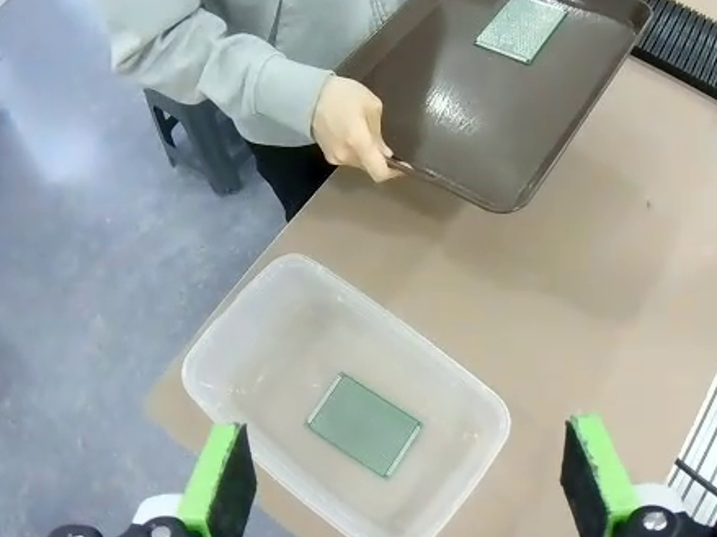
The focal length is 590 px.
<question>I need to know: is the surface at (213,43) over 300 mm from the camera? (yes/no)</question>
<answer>yes</answer>
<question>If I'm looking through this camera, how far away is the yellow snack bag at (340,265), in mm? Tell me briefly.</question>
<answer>I can't tell, because I don't see any yellow snack bag.</answer>
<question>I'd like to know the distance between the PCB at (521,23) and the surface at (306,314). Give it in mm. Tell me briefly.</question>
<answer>The distance is about 465 mm.</answer>
